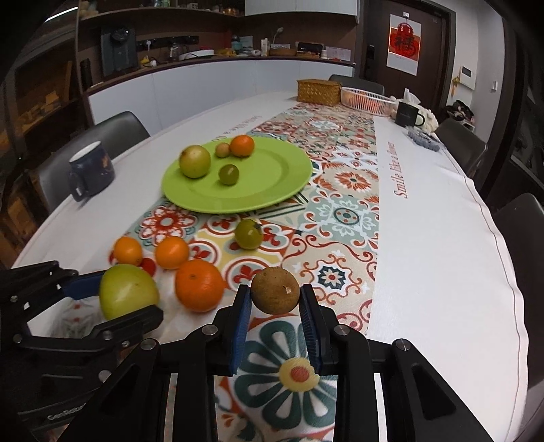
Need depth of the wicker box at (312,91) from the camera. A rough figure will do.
69 centimeters
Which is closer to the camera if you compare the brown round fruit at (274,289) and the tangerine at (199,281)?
The brown round fruit
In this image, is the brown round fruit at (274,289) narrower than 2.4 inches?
Yes
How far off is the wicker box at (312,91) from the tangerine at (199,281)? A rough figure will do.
84 centimeters
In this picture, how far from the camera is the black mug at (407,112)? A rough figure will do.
57 centimeters
